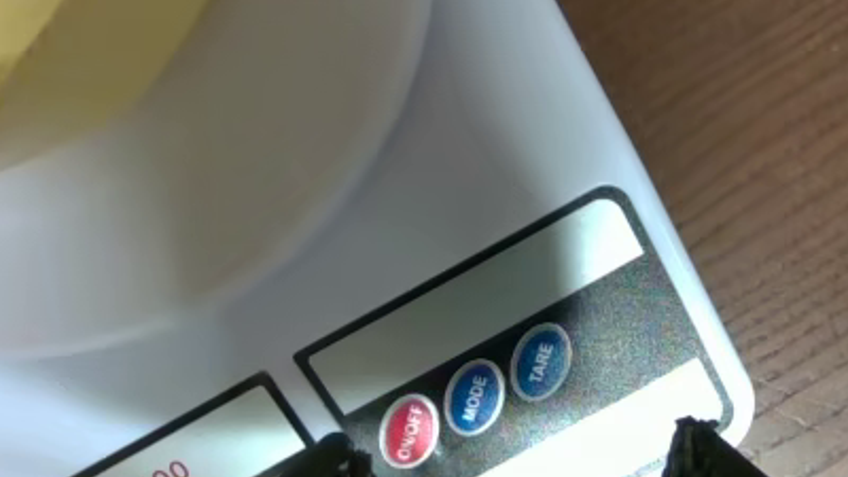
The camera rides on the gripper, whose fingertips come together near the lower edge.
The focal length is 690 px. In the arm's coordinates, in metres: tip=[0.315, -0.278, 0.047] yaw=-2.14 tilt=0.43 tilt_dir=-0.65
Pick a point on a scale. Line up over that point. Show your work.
Scale: at (482, 327)
Going straight down, the gripper lands at: (505, 400)
Offset right in the image ≈ -0.004 m
Offset up in the image ≈ 0.014 m
Image right, in the arm's axes = (cos(yaw), sin(yaw)) = (cos(-2.14), sin(-2.14)) = (-0.539, -0.842)
Image up, in the arm's axes = (-sin(yaw), cos(yaw)) = (0.842, -0.539)
Move = offset right * image right + offset up * image up = -0.004 * (-0.539, -0.842) + 0.014 * (0.842, -0.539) = (0.014, -0.004) m
New position = tip + move = (0.315, -0.278) + (0.014, -0.004) = (0.329, -0.282) m
Distance to move = sqrt(0.014^2 + (-0.004)^2) = 0.015 m
Already lined up (within 0.02 m)? 0.015 < 0.02, so yes
